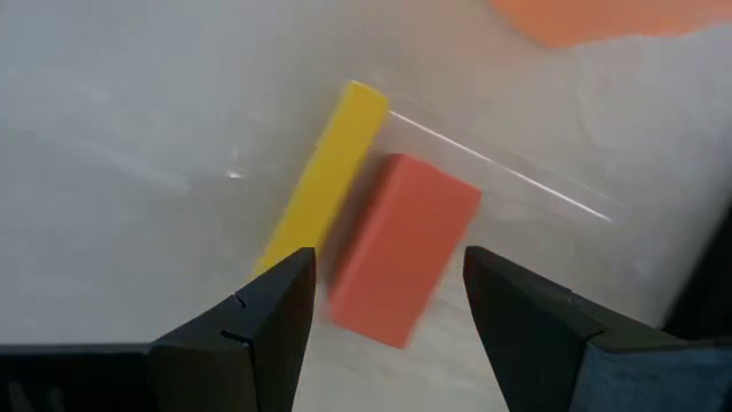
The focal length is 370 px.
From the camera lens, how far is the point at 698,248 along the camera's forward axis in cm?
17.2

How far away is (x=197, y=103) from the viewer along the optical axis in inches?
5.69

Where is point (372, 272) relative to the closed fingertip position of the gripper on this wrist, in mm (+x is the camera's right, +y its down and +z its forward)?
(-7, 4, 15)

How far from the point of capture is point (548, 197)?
0.532 feet

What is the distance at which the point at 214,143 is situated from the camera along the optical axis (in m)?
0.15

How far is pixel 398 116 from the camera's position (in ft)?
0.50

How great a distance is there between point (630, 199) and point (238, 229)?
0.17 meters

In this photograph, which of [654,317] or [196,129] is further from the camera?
[654,317]

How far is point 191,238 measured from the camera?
0.15 m

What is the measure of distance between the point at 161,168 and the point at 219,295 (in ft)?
0.19

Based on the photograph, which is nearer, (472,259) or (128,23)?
(472,259)

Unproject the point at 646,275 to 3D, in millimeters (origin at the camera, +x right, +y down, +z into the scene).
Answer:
(132, 33, 172)

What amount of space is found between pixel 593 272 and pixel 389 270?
0.349 ft

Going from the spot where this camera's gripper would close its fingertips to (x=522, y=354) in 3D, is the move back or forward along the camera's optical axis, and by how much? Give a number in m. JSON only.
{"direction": "back", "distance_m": 0.030}

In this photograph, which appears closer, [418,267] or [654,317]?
[418,267]

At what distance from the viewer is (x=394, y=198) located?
121 millimetres

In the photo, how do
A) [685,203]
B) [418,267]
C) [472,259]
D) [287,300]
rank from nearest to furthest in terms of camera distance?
[287,300], [472,259], [418,267], [685,203]

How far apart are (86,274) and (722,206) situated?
28.0cm

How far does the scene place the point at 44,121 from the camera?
0.14 m

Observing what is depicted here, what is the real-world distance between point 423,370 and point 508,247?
0.220 feet

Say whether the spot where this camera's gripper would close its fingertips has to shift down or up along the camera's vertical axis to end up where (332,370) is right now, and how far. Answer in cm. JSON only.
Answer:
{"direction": "down", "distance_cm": 5.5}

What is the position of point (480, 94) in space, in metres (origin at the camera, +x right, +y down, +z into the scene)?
(0.049, -0.045, 0.154)

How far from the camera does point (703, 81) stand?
0.16m

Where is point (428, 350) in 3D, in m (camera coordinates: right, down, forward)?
(0.029, 0.066, 0.168)

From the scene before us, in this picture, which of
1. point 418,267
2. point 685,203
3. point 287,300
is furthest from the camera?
point 685,203

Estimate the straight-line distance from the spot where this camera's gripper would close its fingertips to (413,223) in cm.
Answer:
1.9

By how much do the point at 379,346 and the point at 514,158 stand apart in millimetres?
101
